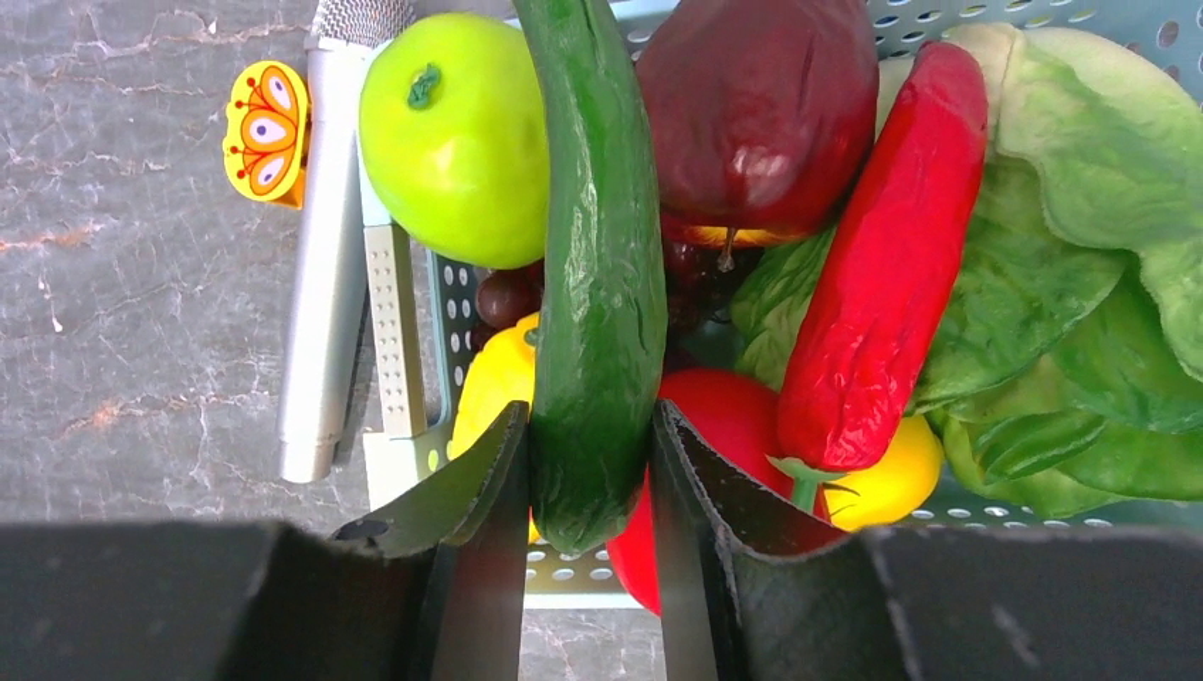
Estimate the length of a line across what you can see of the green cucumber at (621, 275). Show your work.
Physical size ≈ 2.4 cm
Edge pixels: (545, 278), (663, 274)
Size in pixels = √((663 − 545)² + (278 − 274)²) = 118 px
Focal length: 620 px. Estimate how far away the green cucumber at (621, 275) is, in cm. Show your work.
Depth = focal length × physical size ÷ size in pixels = 620 × 2.4 ÷ 118 = 12.6 cm
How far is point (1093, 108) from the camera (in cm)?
15.8
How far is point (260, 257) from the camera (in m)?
0.321
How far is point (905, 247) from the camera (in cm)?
14.9
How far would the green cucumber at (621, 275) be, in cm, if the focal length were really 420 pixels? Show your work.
Depth = focal length × physical size ÷ size in pixels = 420 × 2.4 ÷ 118 = 8.5 cm
